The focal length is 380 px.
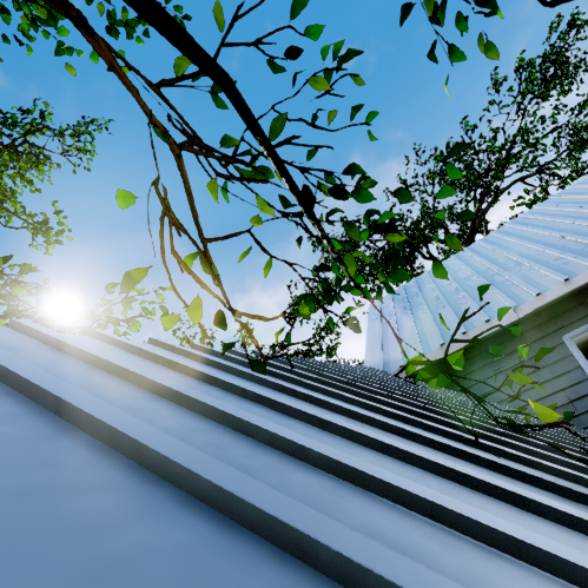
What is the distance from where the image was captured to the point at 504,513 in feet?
3.83

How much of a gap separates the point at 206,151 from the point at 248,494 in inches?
78.2

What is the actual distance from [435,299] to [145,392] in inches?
379

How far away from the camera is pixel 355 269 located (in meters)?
2.32

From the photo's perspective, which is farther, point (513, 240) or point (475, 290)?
point (513, 240)

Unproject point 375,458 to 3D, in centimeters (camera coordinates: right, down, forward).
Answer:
(32, 65, 141)

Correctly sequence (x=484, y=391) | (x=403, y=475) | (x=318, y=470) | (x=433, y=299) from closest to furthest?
(x=318, y=470) → (x=403, y=475) → (x=484, y=391) → (x=433, y=299)

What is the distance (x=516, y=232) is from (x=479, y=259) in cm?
147

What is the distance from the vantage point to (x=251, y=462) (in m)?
1.06

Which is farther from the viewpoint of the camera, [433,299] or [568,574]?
[433,299]

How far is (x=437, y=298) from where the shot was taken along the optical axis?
395 inches

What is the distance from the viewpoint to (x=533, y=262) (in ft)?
26.7

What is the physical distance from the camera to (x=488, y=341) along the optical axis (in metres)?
7.51

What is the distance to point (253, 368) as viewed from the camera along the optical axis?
2727 millimetres

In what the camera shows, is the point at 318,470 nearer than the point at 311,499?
No

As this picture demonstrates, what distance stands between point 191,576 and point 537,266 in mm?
9005

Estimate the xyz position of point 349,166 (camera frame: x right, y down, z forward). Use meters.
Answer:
(0.32, -0.72, 2.22)

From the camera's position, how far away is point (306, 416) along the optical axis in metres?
1.70

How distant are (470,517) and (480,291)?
1.97m

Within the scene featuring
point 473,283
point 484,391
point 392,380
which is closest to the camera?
point 392,380

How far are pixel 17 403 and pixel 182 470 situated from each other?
588mm

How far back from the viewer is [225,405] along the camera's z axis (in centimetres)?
144

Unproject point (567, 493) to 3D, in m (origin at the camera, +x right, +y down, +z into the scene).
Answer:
(1.21, 0.88, 1.55)
